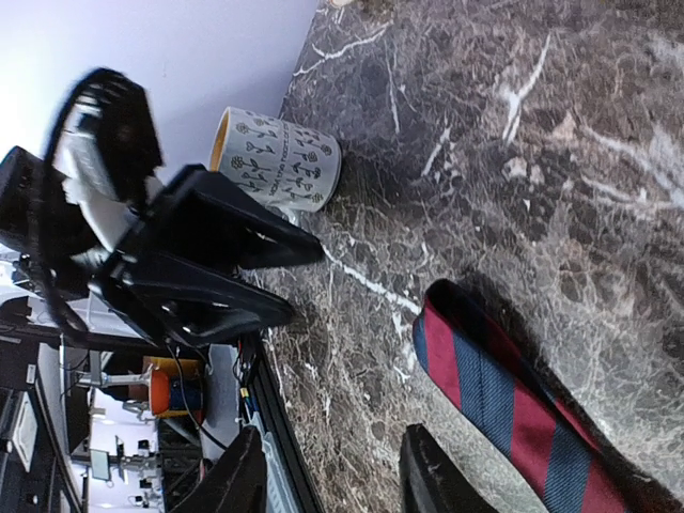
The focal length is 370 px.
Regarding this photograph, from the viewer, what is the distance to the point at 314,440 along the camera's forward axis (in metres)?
0.328

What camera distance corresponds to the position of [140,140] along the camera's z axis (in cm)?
15.1

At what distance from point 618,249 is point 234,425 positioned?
1.988 feet

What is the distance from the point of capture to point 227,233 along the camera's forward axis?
0.210 metres

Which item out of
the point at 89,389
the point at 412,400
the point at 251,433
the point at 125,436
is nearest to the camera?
the point at 251,433

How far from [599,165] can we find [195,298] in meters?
0.195

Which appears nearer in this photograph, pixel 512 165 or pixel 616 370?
pixel 616 370

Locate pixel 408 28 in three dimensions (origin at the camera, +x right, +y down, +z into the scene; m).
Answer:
(0.069, -0.205, 0.280)

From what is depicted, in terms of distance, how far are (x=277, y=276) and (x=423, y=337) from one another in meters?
0.315

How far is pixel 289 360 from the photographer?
1.341 feet

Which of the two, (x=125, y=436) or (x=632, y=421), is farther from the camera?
(x=125, y=436)

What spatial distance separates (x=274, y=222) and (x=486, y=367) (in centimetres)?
12.3

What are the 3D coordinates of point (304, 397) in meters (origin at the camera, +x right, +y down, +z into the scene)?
(-0.029, 0.145, 0.361)

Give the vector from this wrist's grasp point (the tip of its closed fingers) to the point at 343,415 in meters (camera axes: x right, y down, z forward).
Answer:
(0.010, 0.082, 0.198)

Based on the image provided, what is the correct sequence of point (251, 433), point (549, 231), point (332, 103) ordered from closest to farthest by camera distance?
point (251, 433) < point (549, 231) < point (332, 103)

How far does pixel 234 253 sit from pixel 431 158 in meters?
0.146

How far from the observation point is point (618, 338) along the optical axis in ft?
0.385

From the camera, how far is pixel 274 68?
0.580m

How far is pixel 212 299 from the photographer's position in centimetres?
15.6

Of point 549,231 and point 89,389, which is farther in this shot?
point 89,389

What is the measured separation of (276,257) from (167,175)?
1.690ft

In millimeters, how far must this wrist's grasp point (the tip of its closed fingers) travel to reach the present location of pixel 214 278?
92

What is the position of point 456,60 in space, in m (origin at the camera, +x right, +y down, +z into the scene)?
(0.089, -0.140, 0.224)

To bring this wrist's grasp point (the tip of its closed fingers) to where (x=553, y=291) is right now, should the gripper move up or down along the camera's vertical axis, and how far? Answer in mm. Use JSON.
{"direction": "up", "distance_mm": 36}

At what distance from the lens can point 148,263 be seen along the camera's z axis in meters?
0.159

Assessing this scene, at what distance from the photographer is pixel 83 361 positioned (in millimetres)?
817

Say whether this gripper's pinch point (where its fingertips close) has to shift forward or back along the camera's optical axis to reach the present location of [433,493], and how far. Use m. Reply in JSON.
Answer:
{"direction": "back", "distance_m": 0.028}
